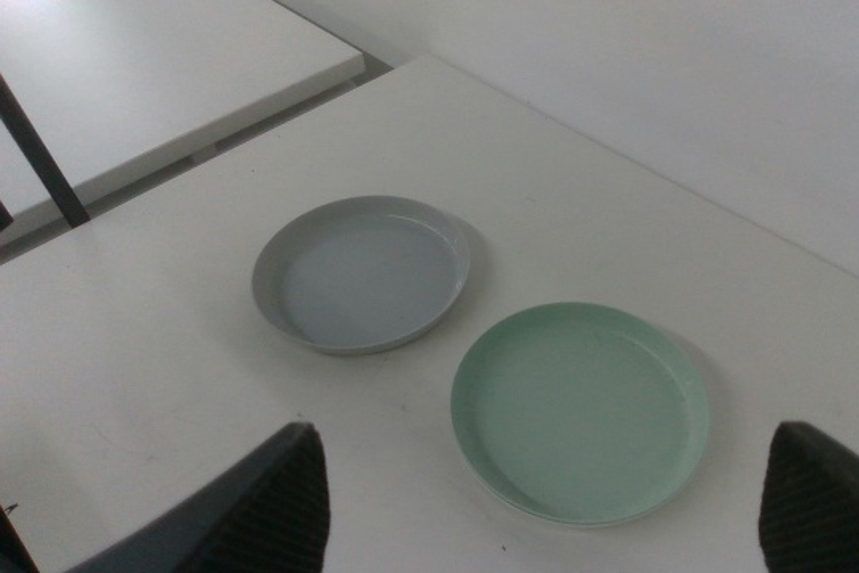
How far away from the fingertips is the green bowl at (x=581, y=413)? The green bowl is 425 millimeters away.
